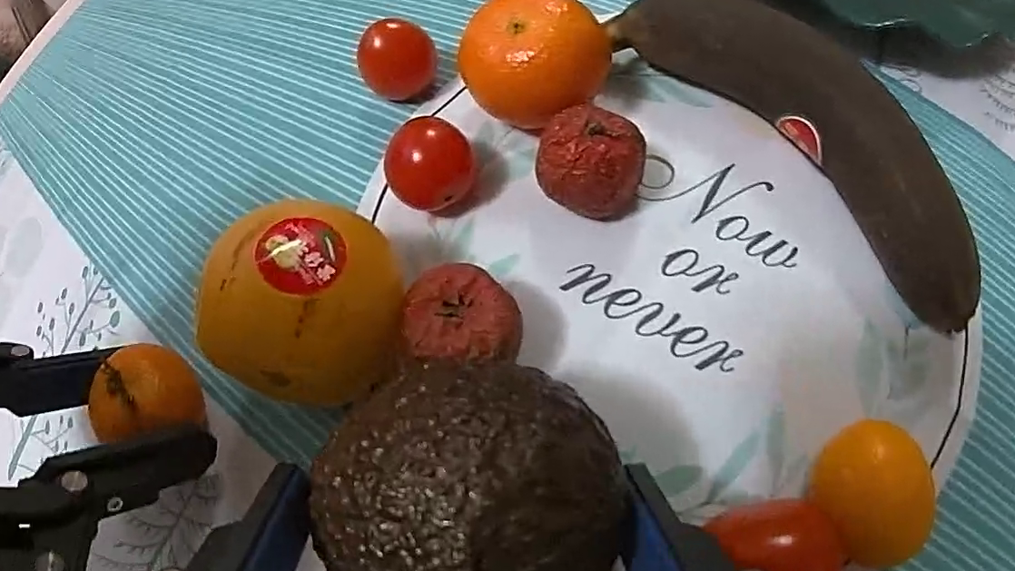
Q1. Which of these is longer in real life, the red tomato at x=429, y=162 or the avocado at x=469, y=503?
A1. avocado

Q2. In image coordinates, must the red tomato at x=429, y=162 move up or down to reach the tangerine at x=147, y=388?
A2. down

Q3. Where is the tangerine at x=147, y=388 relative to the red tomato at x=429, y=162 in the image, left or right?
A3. left

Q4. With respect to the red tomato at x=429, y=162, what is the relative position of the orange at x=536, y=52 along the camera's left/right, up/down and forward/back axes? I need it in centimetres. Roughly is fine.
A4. 3 right, then 3 up, then 1 back

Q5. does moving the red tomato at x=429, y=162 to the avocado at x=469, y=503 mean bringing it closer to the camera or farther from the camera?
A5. closer

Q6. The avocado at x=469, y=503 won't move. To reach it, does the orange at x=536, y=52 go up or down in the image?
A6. down

